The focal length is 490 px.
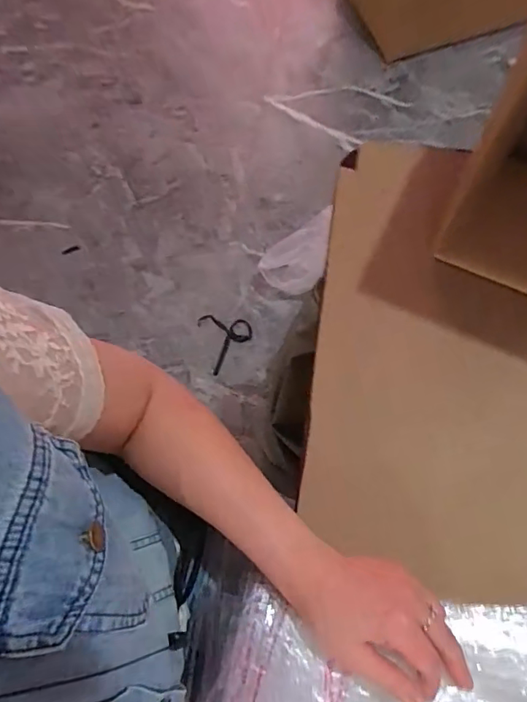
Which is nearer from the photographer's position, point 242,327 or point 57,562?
point 57,562

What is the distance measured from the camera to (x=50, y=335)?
12.62 inches

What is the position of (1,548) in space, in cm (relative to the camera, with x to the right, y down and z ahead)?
(-11.7, 9.1, 22.1)

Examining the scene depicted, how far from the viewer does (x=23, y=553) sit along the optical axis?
0.227m

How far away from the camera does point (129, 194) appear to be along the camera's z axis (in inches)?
57.01

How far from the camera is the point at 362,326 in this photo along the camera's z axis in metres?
0.487

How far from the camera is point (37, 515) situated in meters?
0.234

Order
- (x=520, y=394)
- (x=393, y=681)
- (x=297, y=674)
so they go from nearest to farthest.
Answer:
(x=393, y=681) → (x=297, y=674) → (x=520, y=394)

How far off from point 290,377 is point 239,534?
0.576m

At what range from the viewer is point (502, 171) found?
0.473 meters

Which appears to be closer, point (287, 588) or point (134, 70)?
point (287, 588)

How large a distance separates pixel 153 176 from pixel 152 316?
0.407m

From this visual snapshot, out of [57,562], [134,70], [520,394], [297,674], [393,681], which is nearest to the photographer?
[57,562]

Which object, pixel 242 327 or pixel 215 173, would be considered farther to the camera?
pixel 215 173

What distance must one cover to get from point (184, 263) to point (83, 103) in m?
0.632

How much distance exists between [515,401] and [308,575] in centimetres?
25.9

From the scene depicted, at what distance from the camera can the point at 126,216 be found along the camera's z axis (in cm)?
144.6

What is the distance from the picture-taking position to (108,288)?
136.8 centimetres

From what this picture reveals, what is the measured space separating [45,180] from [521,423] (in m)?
1.450

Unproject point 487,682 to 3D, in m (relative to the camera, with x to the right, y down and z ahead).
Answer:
(0.176, 0.261, 0.336)

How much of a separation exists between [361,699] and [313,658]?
1.87 inches

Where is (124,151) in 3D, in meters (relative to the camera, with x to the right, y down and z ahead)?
(-0.368, -0.523, 1.485)

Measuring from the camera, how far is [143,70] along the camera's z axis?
158.9 cm
